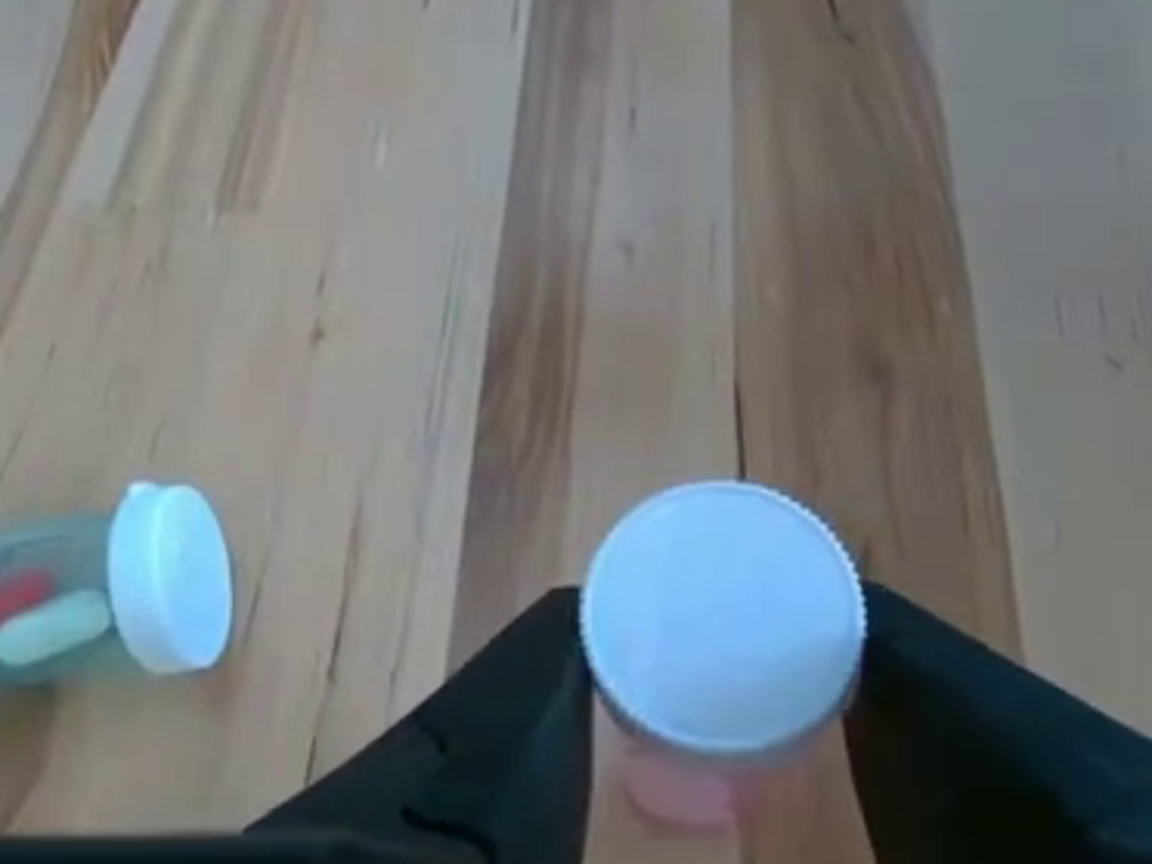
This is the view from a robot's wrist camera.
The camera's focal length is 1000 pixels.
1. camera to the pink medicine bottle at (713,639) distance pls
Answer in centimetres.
about 9.1 centimetres
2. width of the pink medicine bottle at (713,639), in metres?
about 0.025 metres
